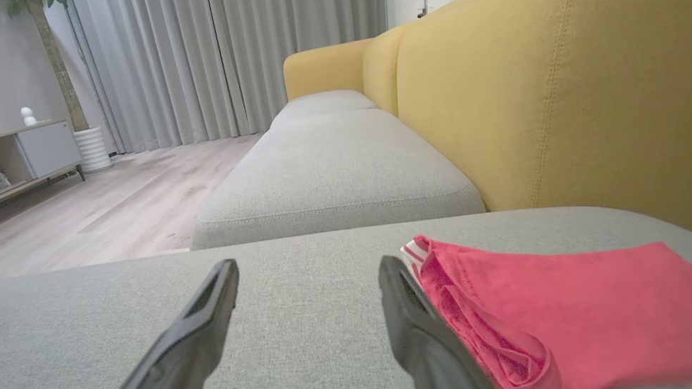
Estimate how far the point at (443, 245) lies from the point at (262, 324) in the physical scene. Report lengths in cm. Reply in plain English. Straight-line distance, the point at (262, 324) to the point at (443, 245): 16 cm.
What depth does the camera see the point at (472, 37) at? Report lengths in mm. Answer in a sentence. In camera coordinates, the point at (472, 37) has a depth of 744 mm.
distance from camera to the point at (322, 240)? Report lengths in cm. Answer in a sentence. From the viewpoint of this photo, the point at (322, 240) is 42 cm away.
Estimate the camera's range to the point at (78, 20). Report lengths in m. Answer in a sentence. The point at (78, 20) is at a depth of 3.18 m.
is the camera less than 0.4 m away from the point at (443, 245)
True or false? true
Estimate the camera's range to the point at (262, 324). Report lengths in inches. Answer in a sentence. The depth of the point at (262, 324) is 10 in.
